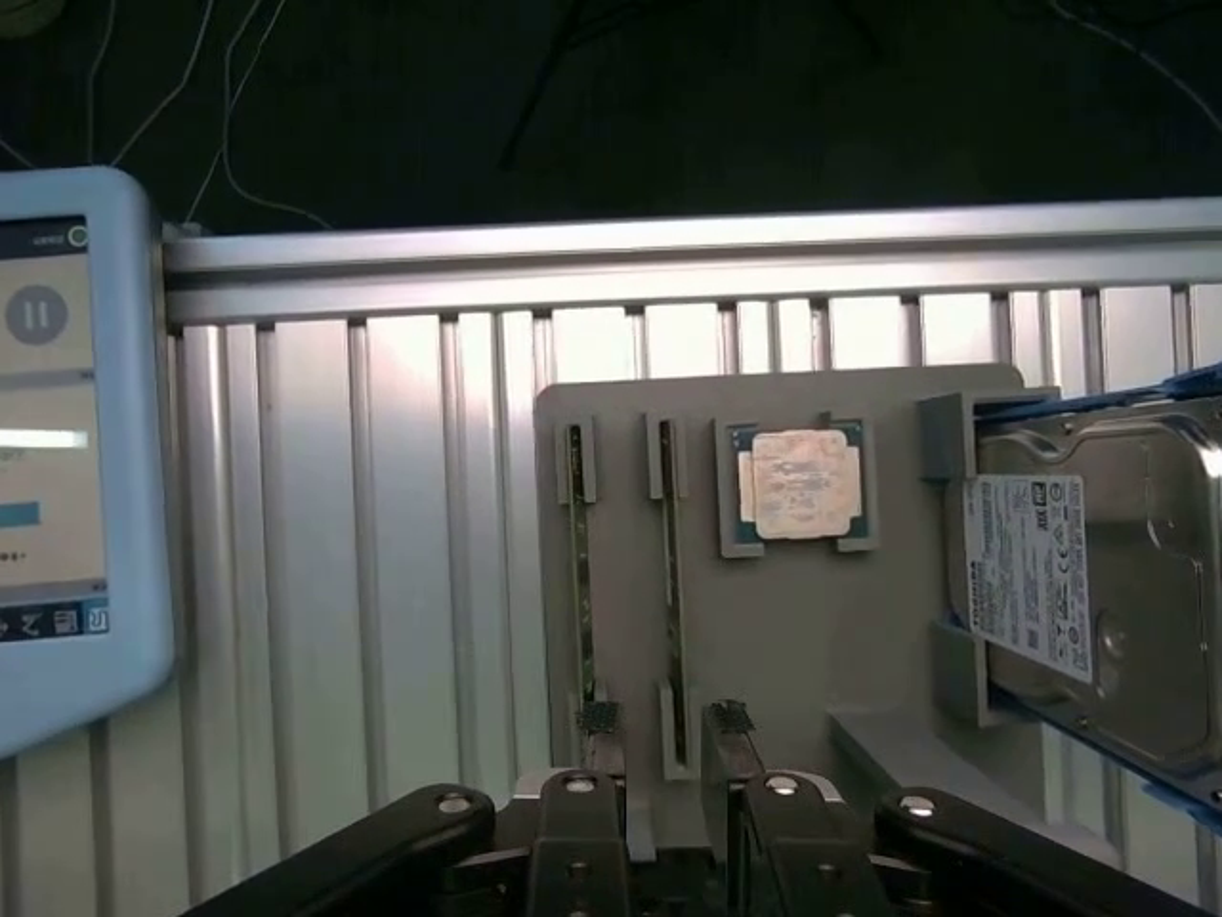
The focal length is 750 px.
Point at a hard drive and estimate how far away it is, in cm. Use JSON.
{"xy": [1148, 463], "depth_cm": 19.3}
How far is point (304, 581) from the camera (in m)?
0.321
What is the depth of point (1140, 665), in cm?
19.9
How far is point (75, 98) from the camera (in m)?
1.201
